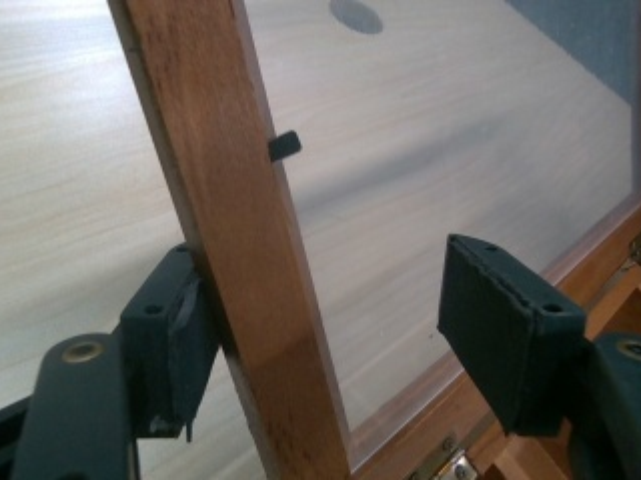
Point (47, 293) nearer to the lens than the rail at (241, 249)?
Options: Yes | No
No
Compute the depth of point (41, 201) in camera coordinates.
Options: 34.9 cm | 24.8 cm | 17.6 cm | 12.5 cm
17.6 cm
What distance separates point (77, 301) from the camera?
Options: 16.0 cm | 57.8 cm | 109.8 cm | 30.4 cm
16.0 cm
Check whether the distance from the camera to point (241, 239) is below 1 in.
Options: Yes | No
No
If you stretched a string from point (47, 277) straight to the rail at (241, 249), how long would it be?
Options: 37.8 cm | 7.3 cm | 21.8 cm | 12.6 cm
12.6 cm
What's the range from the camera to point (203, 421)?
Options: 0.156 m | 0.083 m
0.156 m
